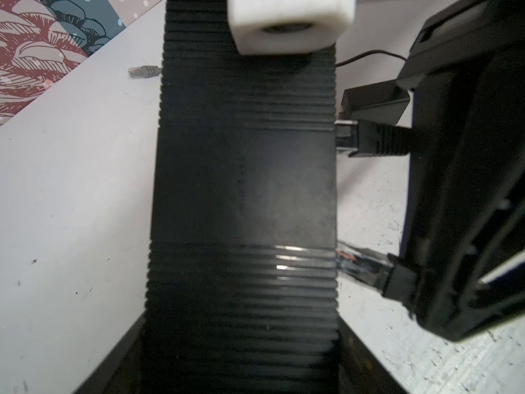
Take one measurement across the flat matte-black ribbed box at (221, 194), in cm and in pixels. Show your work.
True size ≈ 6.5 cm
Edges: (153, 193), (336, 196)
Apparent size = √((336 − 153)² + (196 − 193)²) = 183 px
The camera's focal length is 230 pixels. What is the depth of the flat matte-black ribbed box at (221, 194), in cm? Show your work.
Distance = focal length × true size ÷ apparent size = 230 × 6.5 ÷ 183 = 8.2 cm
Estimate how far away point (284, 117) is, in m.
0.083
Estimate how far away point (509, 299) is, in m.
0.069
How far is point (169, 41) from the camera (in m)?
0.085
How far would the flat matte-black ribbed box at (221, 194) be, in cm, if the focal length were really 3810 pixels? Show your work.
Distance = focal length × true size ÷ apparent size = 3810 × 6.5 ÷ 183 = 135.3 cm
